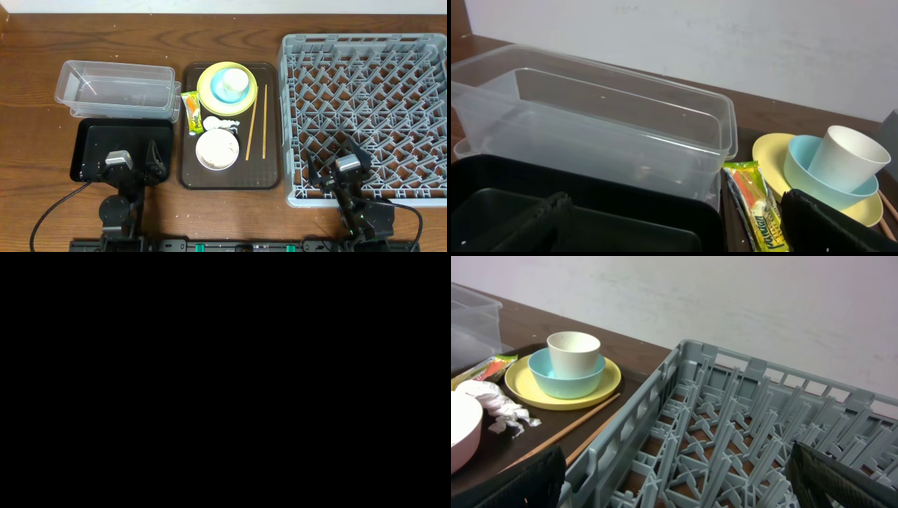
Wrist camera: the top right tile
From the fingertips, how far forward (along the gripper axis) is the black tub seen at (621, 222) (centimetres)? 10.9
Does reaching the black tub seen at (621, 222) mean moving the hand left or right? left
